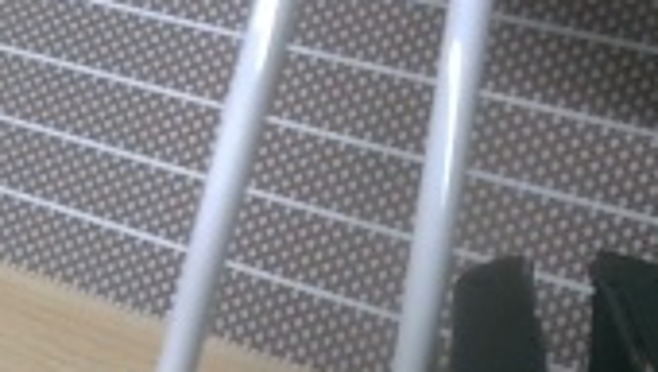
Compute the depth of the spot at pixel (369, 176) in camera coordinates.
That's 14.1 cm.
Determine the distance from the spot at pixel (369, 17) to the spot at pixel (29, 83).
Around 6.8 cm, point to point.
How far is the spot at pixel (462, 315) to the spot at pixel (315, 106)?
It comes to 7.0 cm.
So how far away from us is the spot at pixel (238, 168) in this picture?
It's roughly 10.7 cm from the lens.
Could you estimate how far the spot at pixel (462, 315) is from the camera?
8.4 cm from the camera.
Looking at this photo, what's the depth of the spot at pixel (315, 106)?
The depth is 14.7 cm.
